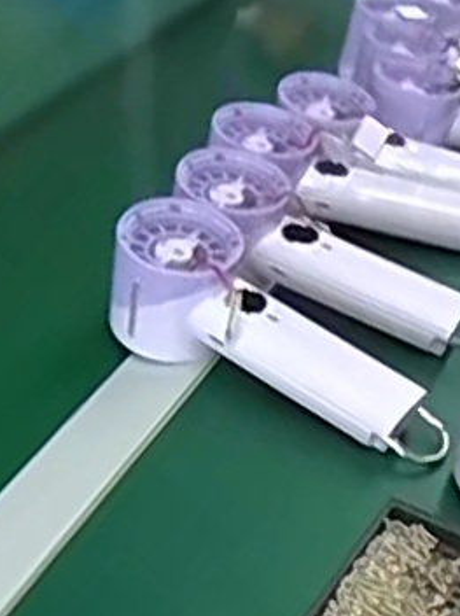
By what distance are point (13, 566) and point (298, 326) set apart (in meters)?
0.184

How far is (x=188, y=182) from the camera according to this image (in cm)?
60.1

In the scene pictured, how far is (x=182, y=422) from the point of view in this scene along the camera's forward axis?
1.780ft

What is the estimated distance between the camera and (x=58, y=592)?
52.5cm

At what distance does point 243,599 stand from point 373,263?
19.4cm

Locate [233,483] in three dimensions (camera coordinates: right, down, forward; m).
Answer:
(0.002, 0.090, 0.543)

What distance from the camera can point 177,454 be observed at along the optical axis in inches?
21.36

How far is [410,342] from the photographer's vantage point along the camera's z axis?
579 mm

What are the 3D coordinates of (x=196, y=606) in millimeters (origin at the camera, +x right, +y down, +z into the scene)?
(-17, 151, 534)

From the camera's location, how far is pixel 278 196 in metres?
0.601

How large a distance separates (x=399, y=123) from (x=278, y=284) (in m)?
0.170

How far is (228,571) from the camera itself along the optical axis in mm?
540

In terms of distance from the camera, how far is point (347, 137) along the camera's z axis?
667 millimetres

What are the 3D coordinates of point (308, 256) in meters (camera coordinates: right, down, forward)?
(0.043, -0.028, 0.587)

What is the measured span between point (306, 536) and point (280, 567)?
2.1 centimetres

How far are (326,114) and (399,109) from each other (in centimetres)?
4.8

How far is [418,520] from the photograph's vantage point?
449 millimetres

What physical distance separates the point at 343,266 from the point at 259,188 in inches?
2.72
